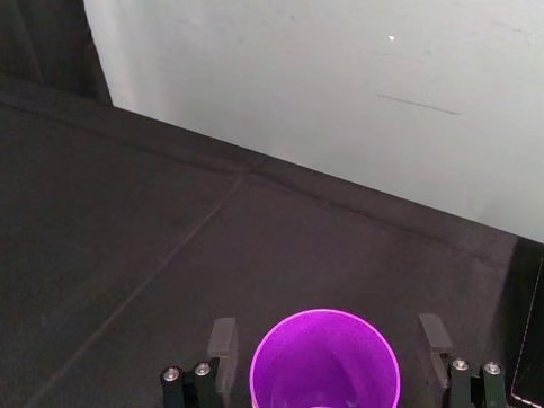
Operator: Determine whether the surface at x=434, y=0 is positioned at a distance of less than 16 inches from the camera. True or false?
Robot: False
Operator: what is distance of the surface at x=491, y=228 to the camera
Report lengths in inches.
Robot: 14.7 inches
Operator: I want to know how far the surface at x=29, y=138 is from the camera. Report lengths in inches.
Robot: 20.5 inches
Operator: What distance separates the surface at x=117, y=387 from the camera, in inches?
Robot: 11.5 inches
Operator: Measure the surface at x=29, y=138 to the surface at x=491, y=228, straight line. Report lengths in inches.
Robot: 19.7 inches
